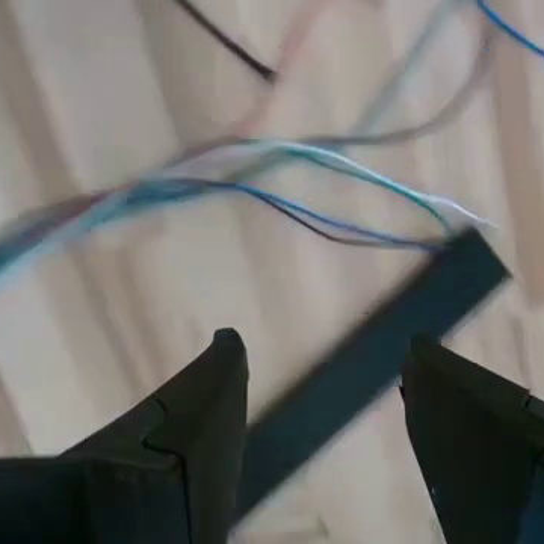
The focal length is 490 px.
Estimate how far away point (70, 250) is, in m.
0.313
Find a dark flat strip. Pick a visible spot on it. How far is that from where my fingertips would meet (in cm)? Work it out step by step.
Where the fingertips would meet: at (327, 356), depth ~ 10.9 cm
Dark flat strip: at (367, 363), depth ~ 34.9 cm
Forward = object depth - fingertip depth = 34.9 - 10.9 = 24.0 cm
Right of the fingertips ~ 5.2 cm
Down from the fingertips ~ 4.6 cm
Straight-line distance = sqrt(forward**2 + right**2 + down**2) = sqrt(24.0**2 + 5.2**2 + 4.6**2) = 25.0 cm
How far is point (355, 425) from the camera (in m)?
0.365
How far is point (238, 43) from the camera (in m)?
0.302
